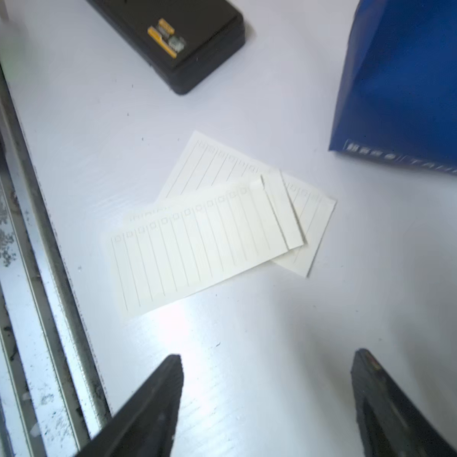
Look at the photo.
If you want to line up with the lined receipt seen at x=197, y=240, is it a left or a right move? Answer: The answer is left.
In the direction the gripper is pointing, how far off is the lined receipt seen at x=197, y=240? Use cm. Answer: 11.7cm ahead.
